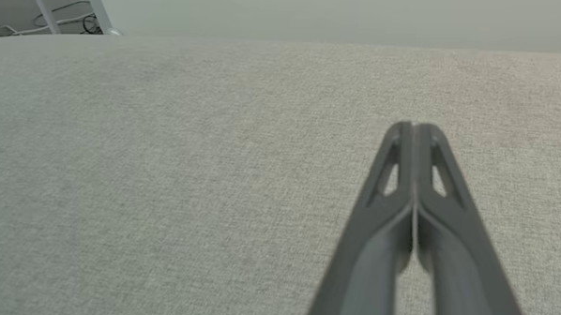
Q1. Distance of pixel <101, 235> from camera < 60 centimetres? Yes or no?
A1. Yes

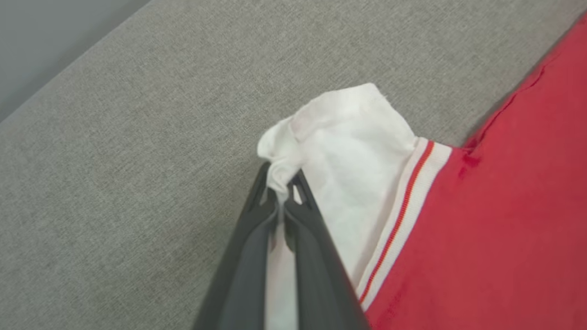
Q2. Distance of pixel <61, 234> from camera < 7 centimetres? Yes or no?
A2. No

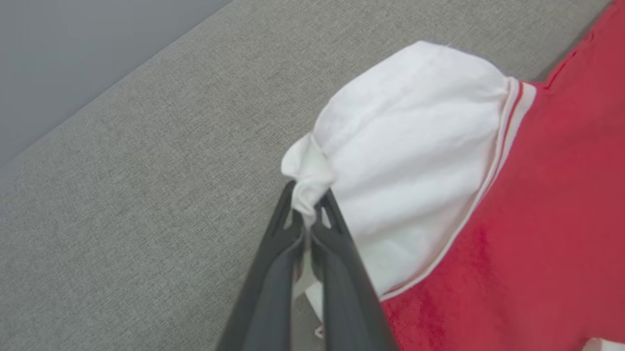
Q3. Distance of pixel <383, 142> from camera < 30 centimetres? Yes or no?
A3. Yes

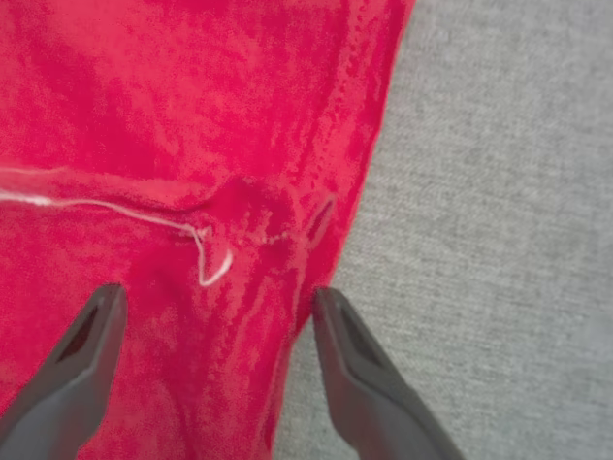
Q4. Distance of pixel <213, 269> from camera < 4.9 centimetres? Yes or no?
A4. No

